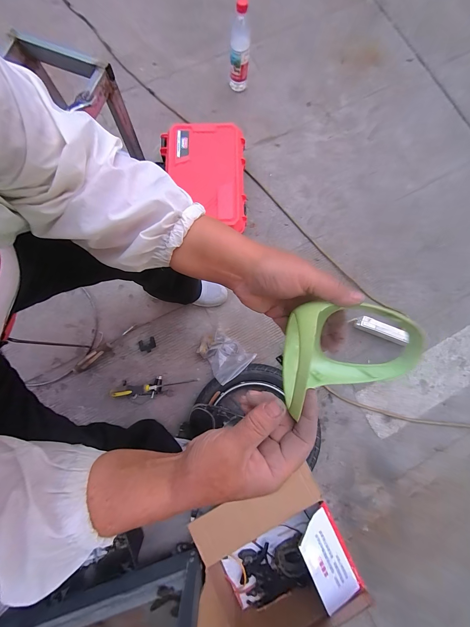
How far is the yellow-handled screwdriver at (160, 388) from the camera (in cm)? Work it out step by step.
Edges: (112, 397), (197, 379)
Real size across the view ≈ 25.5 cm
Apparent size = √((197 - 112)² + (397 - 379)²) = 87 px
Focal length ≈ 250 px
Distance = focal length × real size / apparent size = 250 × 25.5 / 87 = 73.3 cm
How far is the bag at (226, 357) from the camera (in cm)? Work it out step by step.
Edges: (205, 336), (239, 373)
Real size across the view ≈ 15.0 cm
Apparent size = √((239 - 205)² + (373 - 336)²) = 50 px
Distance = focal length × real size / apparent size = 250 × 15.0 / 50 = 75.0 cm
